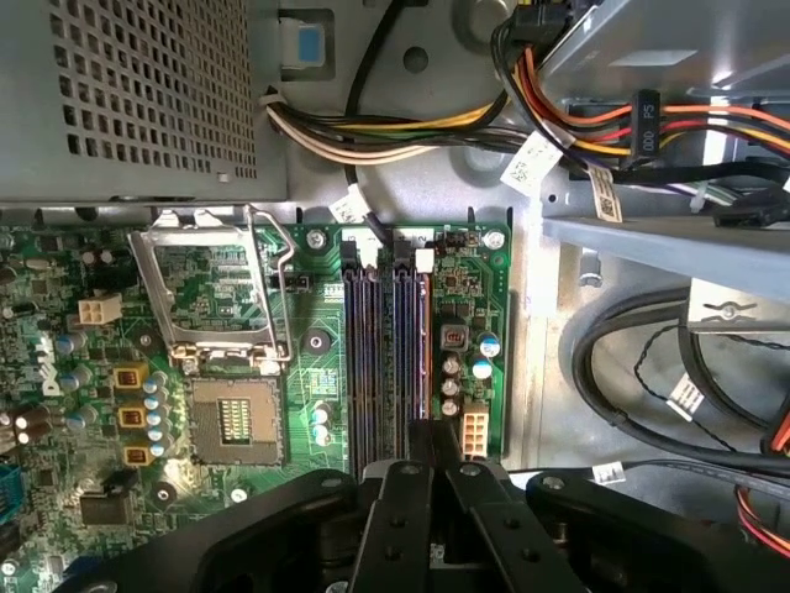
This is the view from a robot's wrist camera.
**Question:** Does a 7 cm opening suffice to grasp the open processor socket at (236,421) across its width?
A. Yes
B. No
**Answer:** A.

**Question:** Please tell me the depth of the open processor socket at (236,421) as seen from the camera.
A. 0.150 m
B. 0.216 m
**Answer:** B.

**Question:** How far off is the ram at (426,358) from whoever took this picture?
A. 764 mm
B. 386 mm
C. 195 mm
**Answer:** C.

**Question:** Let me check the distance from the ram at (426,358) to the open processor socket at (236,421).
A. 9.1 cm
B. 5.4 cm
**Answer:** A.

